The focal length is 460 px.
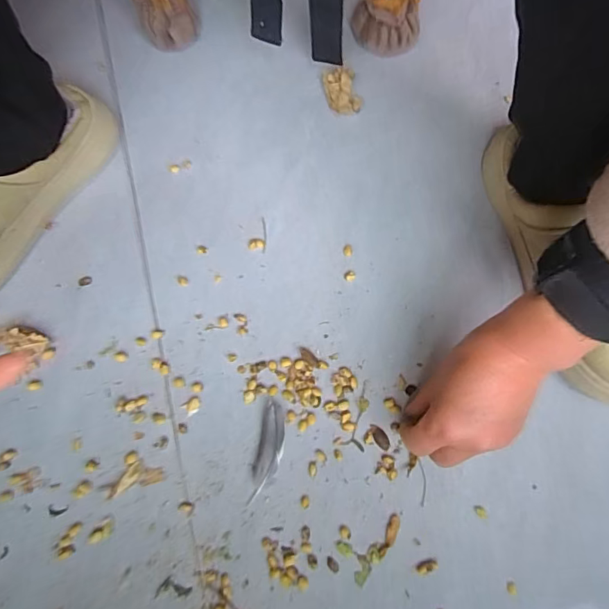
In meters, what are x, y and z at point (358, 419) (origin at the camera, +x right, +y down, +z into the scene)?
(0.046, 0.096, 0.388)

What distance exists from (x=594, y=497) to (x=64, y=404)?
1.454 feet

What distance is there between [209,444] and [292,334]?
0.374 feet

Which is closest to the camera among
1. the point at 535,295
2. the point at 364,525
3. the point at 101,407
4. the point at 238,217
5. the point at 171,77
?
the point at 535,295

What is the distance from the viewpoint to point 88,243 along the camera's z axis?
456mm

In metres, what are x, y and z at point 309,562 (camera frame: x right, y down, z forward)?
(0.004, 0.198, 0.357)

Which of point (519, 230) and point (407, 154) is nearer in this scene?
point (519, 230)

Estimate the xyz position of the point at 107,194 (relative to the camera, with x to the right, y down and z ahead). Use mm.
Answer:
(-194, -109, 476)

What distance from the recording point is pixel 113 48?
0.541 m

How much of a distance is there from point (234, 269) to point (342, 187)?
0.438 ft

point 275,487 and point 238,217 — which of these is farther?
point 238,217

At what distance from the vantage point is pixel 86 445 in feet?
1.299

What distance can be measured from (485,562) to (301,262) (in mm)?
291

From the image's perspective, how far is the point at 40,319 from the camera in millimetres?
428

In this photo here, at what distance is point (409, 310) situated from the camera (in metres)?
0.415

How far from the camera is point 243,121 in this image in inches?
19.32

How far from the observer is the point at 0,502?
38.4 cm

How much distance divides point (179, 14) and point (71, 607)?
0.546m

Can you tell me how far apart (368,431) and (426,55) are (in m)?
0.410

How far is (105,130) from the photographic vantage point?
1.562ft

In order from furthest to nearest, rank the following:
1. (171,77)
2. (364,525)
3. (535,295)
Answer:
(171,77)
(364,525)
(535,295)

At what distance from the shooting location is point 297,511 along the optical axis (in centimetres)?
36.9

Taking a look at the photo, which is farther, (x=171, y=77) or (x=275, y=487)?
(x=171, y=77)
